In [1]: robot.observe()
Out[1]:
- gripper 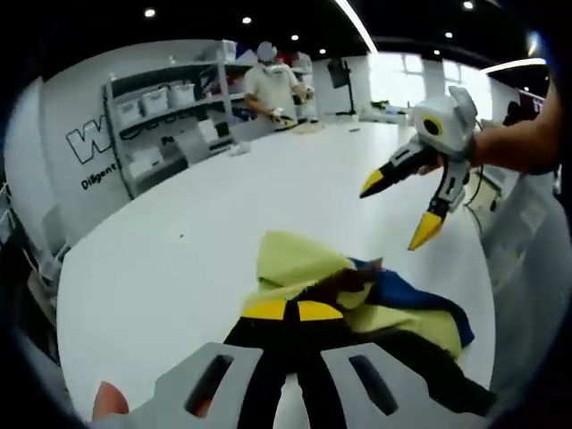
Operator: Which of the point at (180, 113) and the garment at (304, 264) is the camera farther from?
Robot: the point at (180, 113)
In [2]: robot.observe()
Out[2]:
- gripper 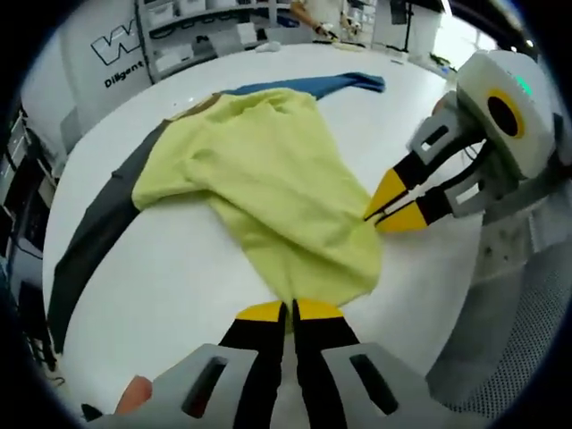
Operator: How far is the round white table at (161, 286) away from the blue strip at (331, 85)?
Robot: 42.3 cm
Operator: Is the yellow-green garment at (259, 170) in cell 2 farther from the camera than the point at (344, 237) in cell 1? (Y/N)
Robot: N
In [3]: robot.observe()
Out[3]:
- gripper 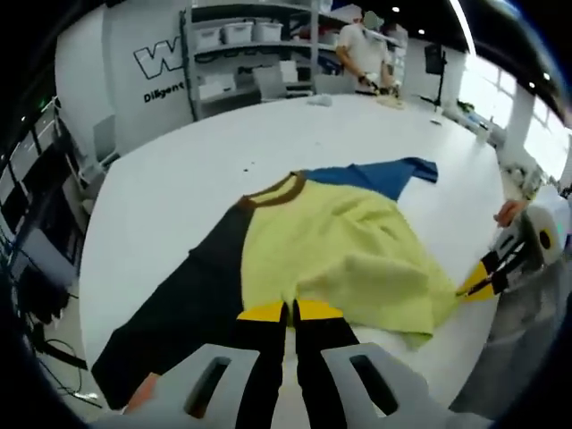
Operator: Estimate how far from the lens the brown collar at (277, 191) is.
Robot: 35.1 cm
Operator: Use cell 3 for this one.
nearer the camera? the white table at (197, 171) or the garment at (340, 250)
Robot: the garment
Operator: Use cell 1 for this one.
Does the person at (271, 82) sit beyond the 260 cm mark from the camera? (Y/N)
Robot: N
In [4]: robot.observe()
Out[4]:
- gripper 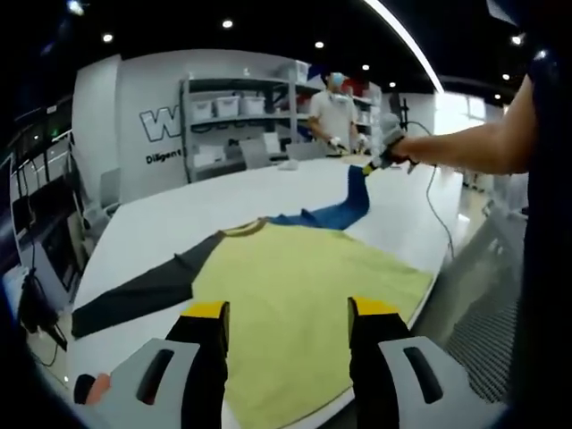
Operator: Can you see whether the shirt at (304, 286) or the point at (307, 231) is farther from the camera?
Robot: the point at (307, 231)
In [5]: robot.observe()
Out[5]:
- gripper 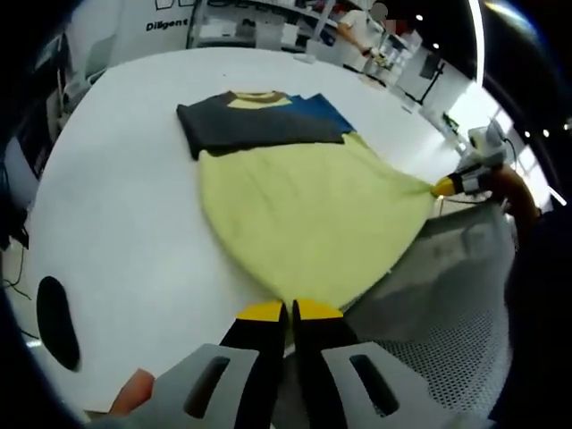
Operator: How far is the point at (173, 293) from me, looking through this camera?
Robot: 13.6 cm
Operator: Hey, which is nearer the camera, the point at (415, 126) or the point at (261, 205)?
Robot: the point at (261, 205)
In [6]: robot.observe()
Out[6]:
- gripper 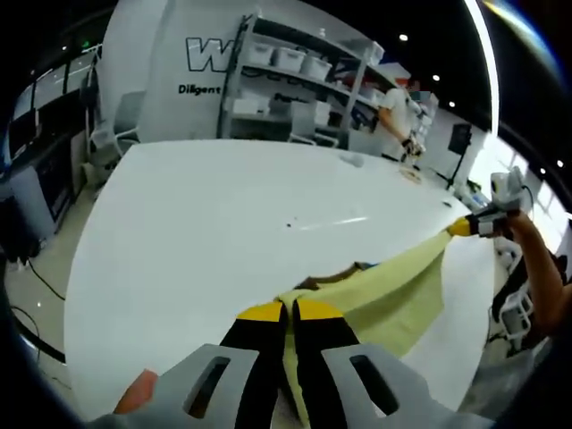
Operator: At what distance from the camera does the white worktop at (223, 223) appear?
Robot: 36.9 cm
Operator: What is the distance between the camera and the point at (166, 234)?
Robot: 30.2 cm
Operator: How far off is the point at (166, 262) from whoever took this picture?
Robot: 25.9 cm
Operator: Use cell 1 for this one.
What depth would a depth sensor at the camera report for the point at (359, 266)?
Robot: 23.5 cm
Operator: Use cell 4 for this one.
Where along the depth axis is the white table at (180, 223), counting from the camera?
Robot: 53.0 cm
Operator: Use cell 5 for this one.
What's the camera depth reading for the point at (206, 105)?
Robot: 29.0 cm
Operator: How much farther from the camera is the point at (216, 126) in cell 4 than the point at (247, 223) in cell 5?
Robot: 225.5 cm
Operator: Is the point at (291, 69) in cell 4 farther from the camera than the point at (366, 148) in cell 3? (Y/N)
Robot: Y
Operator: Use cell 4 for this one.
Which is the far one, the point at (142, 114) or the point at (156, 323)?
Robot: the point at (142, 114)
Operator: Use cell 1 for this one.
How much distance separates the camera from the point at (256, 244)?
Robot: 32.1 cm
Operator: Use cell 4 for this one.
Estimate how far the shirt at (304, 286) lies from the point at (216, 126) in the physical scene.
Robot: 280.4 cm
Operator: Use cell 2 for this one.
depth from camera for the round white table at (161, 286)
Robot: 12.4 cm
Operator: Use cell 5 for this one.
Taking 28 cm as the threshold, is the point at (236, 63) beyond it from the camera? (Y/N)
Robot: Y
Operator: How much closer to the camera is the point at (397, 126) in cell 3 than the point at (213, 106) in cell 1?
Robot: 181.2 cm
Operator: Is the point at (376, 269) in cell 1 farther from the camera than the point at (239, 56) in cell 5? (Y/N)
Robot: N
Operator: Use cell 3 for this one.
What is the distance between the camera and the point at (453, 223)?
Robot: 29.1 cm
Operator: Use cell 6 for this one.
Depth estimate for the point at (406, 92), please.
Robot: 114.6 cm
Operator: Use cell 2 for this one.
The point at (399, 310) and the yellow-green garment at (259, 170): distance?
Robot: 16.6 cm
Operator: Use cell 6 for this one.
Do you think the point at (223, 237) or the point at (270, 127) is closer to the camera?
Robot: the point at (223, 237)
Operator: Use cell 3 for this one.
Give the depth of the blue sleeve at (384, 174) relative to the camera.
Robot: 39.5 cm
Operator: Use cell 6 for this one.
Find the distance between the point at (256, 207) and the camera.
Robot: 43.8 cm
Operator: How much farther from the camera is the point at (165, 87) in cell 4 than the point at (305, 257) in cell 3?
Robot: 150.1 cm
